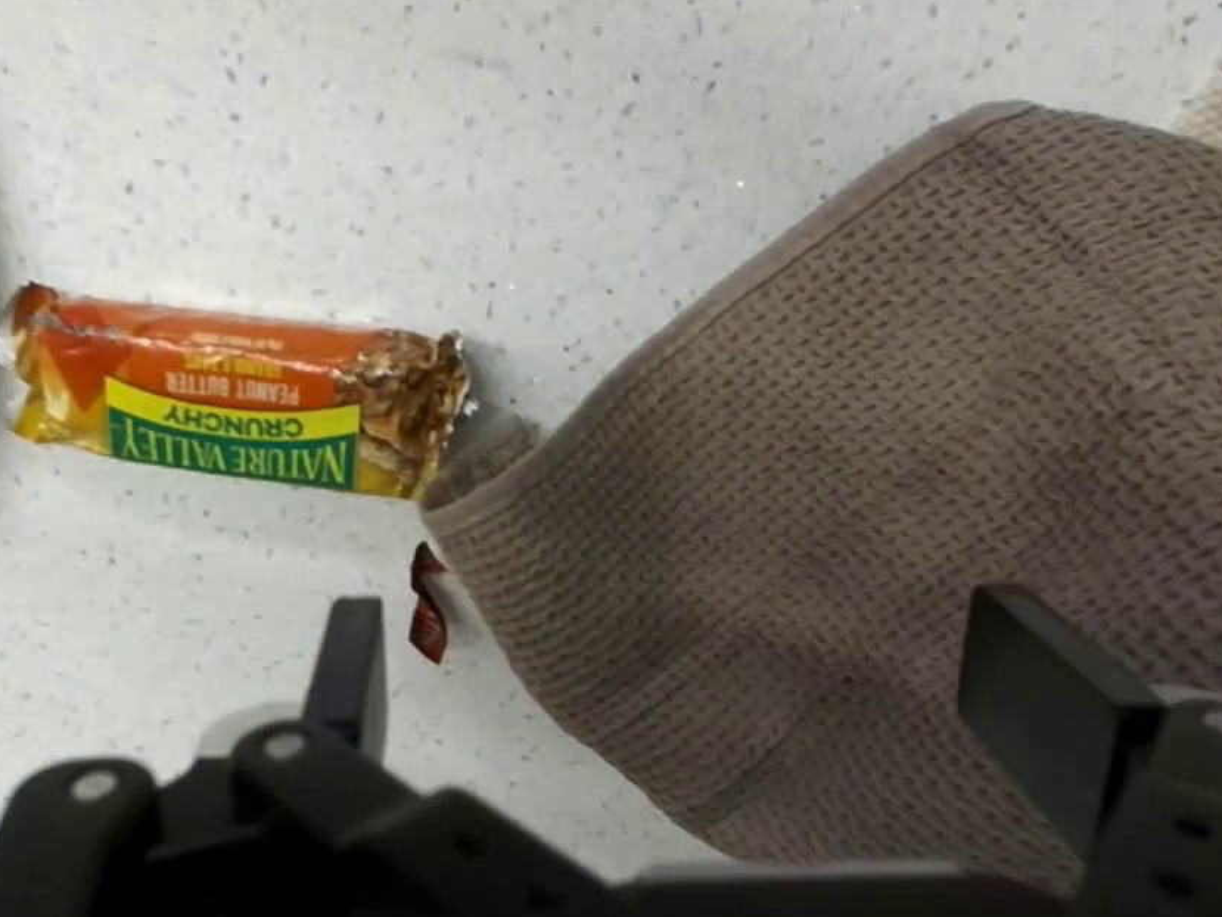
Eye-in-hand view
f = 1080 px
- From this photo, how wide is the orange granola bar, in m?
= 0.042
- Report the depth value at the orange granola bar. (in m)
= 0.278
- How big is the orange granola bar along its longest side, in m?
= 0.117
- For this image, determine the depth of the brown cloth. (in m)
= 0.260
